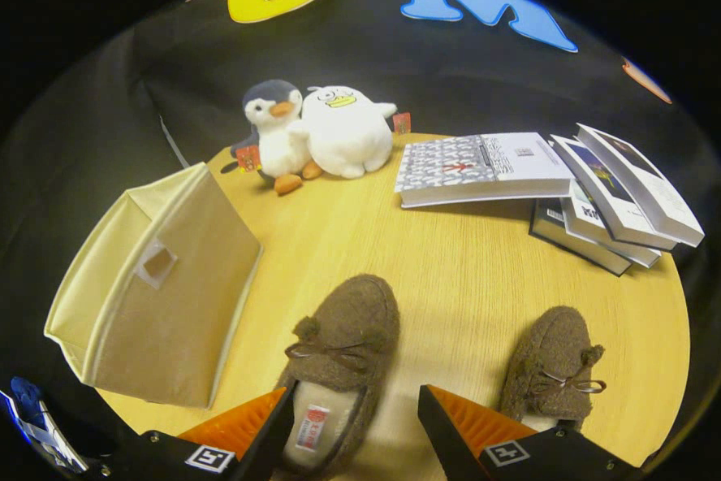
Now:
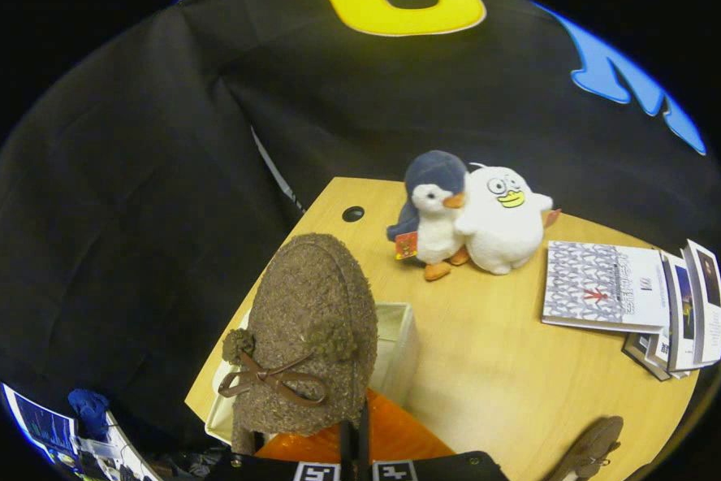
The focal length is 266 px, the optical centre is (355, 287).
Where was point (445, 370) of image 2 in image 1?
[286, 268]
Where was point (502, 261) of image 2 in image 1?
[346, 158]
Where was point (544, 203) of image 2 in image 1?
[386, 108]
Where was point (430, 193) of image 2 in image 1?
[257, 106]
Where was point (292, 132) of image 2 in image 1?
[191, 113]
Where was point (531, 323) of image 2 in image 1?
[389, 212]
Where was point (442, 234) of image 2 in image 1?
[279, 143]
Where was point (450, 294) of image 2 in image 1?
[301, 202]
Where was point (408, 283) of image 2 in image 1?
[262, 201]
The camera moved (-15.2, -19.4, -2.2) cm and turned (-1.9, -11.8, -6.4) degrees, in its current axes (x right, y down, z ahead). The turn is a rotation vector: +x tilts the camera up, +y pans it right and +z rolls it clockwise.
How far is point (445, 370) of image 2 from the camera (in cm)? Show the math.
Match in image 1: (286, 268)
Lens distortion: too large to triangulate
Depth ≈ 37.4 cm
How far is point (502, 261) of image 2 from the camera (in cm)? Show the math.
Match in image 1: (346, 158)
Lens distortion: too large to triangulate
Depth ≈ 38.7 cm
